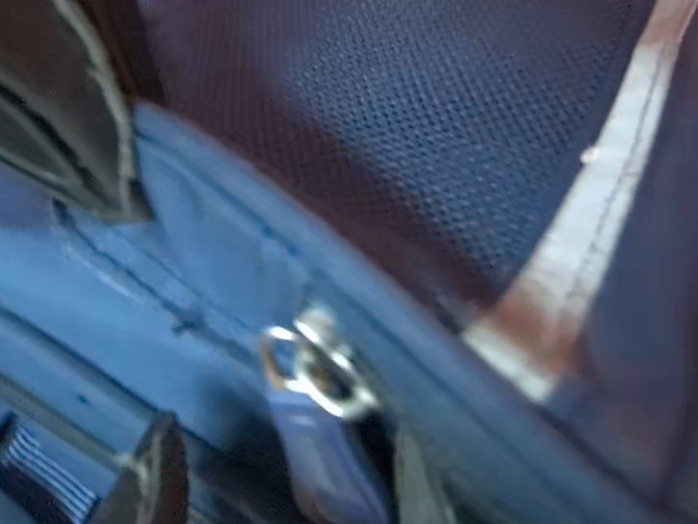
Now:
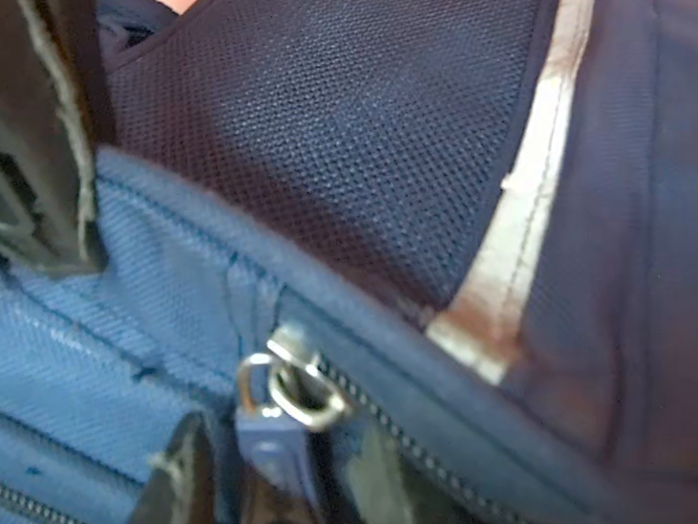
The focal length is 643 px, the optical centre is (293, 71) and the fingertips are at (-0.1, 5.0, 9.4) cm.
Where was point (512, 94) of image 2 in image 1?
[605, 56]
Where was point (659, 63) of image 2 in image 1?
out of view
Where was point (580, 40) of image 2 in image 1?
out of view
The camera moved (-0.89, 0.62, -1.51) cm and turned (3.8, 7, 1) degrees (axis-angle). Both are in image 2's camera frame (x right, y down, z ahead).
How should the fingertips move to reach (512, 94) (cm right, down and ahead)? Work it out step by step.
Match in image 1: (605, 56)
Lens distortion: small
Corrected for the turn = (605, 56) rotated by (-3.8, -7, -1) degrees = (513, 94)
Parallax in x = 513 - 512 = 1 px, too small to triangulate
Depth ≈ 13.7 cm
Right of the camera = (x - centre x) * depth / focal length = (512 - 293) * 13.7 / 643 = 4.7 cm
Down from the camera = (y - centre y) * depth / focal length = (94 - 71) * 13.7 / 643 = 0.5 cm
Offset = (right, down, depth) - fingertips = (4.7, 0.5, 13.7) - (-0.1, 5.0, 9.4) = (4.8, -4.5, 4.3) cm
Between the fingers? no
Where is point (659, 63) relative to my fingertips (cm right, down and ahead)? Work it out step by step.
Match in image 1: out of view, so can't triangulate
Depth ≈ 14.8 cm
Right of the camera = (x - centre x) * depth / focal length = (659 - 293) * 14.8 / 643 = 8.4 cm
Down from the camera = (y - centre y) * depth / focal length = (63 - 71) * 14.8 / 643 = -0.2 cm
Offset = (right, down, depth) - fingertips = (8.4, -0.2, 14.8) - (-0.1, 5.0, 9.4) = (8.5, -5.2, 5.4) cm
Between the fingers? no
